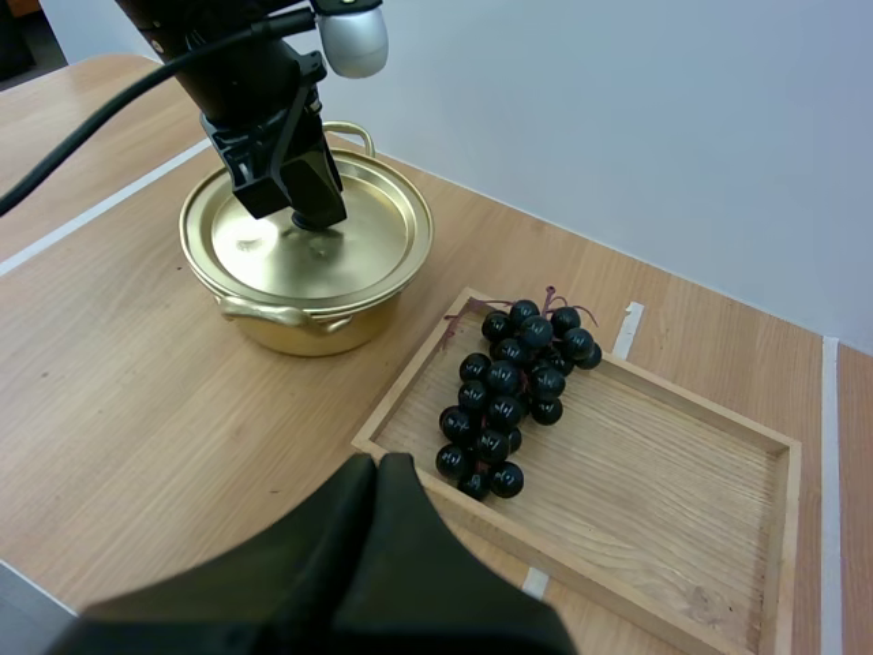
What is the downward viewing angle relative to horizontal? about 50 degrees
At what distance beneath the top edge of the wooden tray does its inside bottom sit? about 16 mm
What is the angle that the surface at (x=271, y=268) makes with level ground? about 6 degrees
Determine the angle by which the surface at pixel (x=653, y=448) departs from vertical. about 89 degrees
